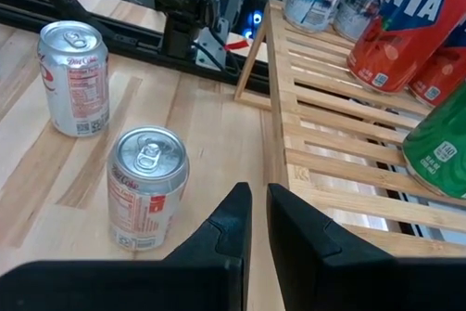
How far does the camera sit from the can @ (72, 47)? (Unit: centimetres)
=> Roughly 28.8 centimetres.
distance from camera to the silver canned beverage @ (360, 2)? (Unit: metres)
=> The camera is 0.345 metres from the silver canned beverage @ (360, 2).
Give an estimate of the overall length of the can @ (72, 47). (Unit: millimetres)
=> 126 millimetres or so.
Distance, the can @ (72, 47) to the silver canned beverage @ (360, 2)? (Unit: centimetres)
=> 31.5 centimetres
